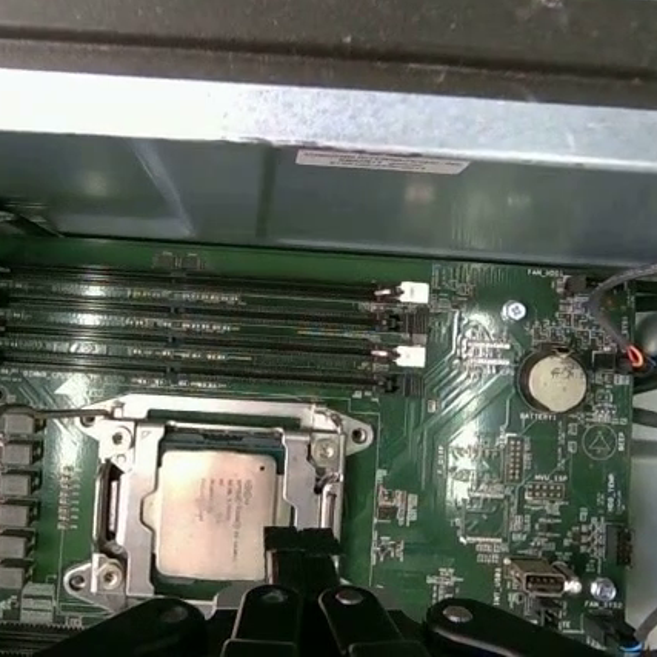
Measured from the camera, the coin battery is 206 millimeters away.
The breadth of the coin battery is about 23 millimeters.
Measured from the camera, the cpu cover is 208 millimeters away.
